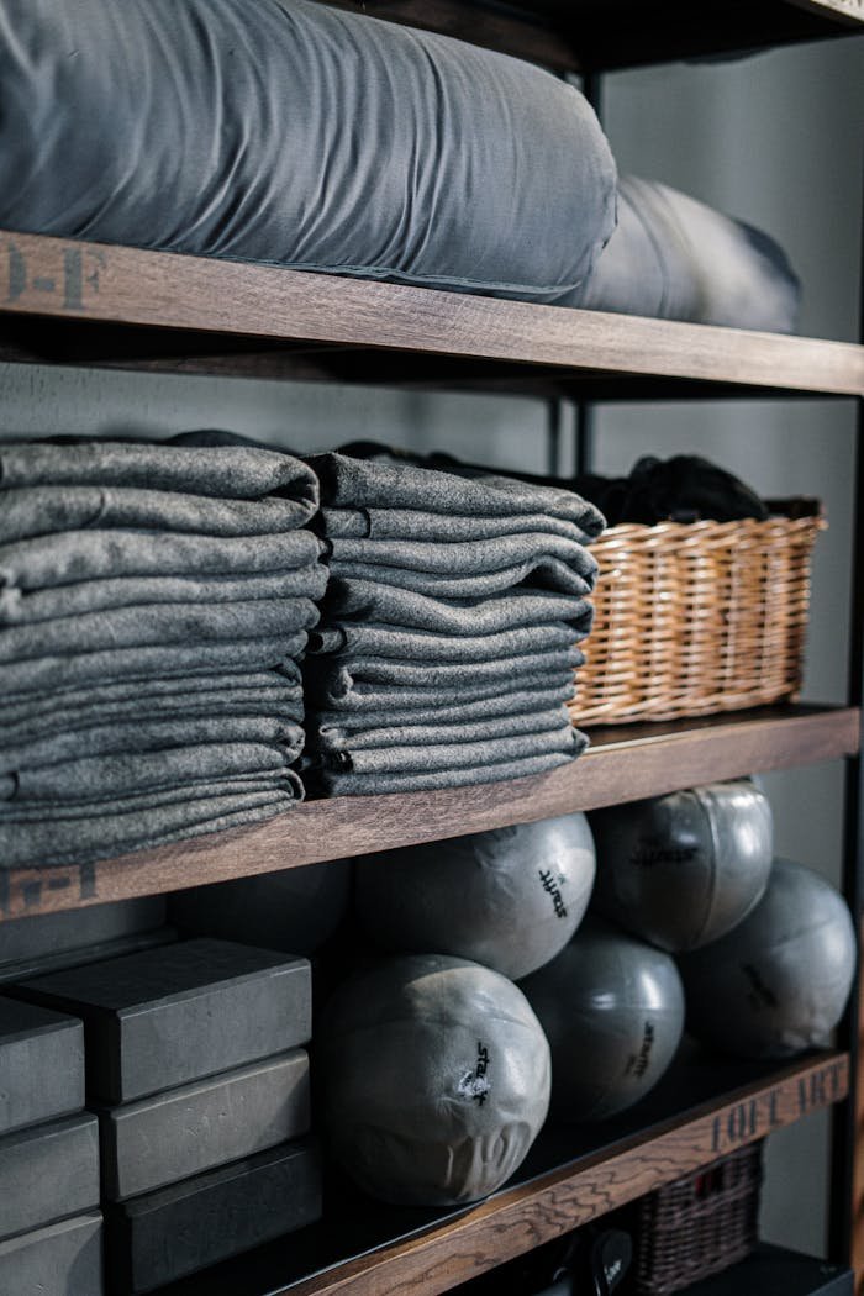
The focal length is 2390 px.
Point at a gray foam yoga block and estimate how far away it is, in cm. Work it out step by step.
Pixel: (179, 1012)
Opposite edges: (14, 991), (311, 996)
Span in pixels = √((311 - 14)² + (996 - 991)²) = 297 px
Real span ≈ 26.1 cm
Distance from the camera = focal length × real span / span in pixels = 2390 × 26.1 / 297 = 210.0 cm
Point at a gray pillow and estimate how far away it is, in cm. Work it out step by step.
Pixel: (689, 265)
Opposite edges: (609, 242), (799, 294)
Span in pixels = √((799 - 609)² + (294 - 242)²) = 197 px
Real span ≈ 20.4 cm
Distance from the camera = focal length × real span / span in pixels = 2390 × 20.4 / 197 = 247.5 cm
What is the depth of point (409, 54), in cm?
202.4
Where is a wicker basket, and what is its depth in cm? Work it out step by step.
Pixel: (697, 616)
Opposite edges: (570, 704), (823, 525)
Span in pixels = √((823 - 570)² + (704 - 525)²) = 310 px
Real span ≈ 33.1 cm
Distance from the camera = focal length × real span / span in pixels = 2390 × 33.1 / 310 = 255.2 cm
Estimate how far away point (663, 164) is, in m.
3.167
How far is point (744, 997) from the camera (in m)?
2.662
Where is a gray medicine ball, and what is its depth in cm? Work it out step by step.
Pixel: (431, 1079)
Opposite edges: (421, 957), (442, 1202)
Span in pixels = √((442 - 421)² + (1202 - 957)²) = 246 px
Real span ≈ 22.6 cm
Distance from the camera = focal length × real span / span in pixels = 2390 × 22.6 / 246 = 219.6 cm
